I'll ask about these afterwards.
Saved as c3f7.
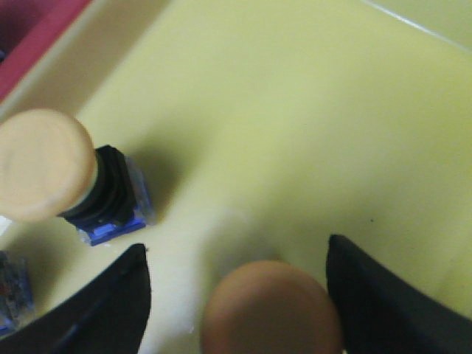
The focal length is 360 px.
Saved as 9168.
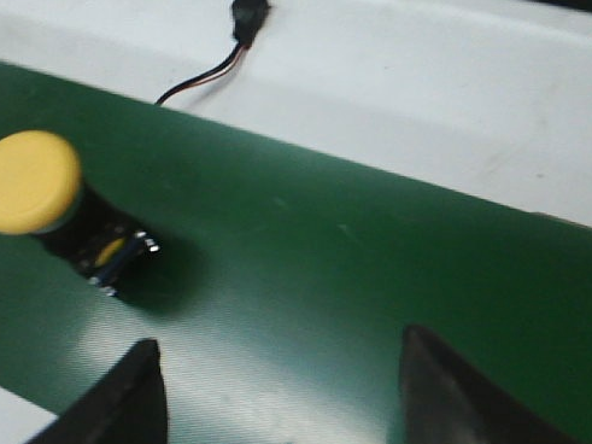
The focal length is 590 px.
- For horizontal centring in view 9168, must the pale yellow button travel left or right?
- right
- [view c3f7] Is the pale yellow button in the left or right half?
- left
